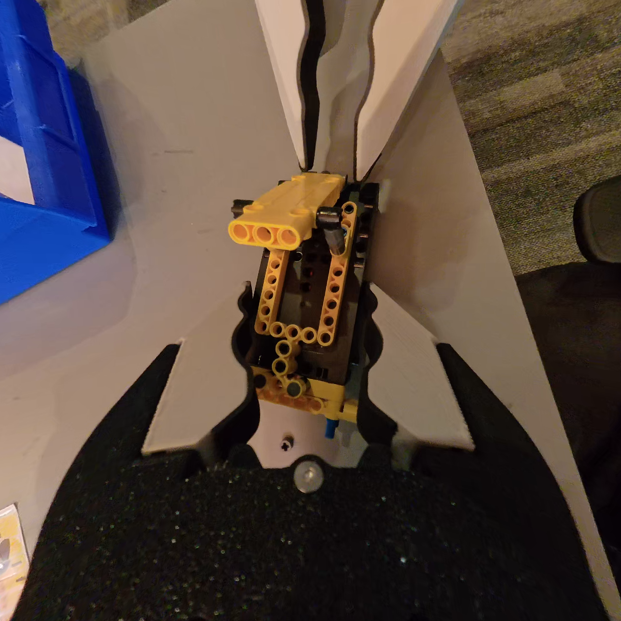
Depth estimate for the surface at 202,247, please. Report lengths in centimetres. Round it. 19 cm.
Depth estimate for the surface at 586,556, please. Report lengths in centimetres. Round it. 12 cm.
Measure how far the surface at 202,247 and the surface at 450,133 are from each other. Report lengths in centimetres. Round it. 17 cm.
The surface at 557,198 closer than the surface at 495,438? No.
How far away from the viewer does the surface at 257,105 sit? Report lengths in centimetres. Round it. 18 cm.
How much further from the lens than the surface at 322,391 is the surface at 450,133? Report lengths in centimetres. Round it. 3 cm.
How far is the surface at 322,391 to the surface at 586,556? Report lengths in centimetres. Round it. 14 cm.
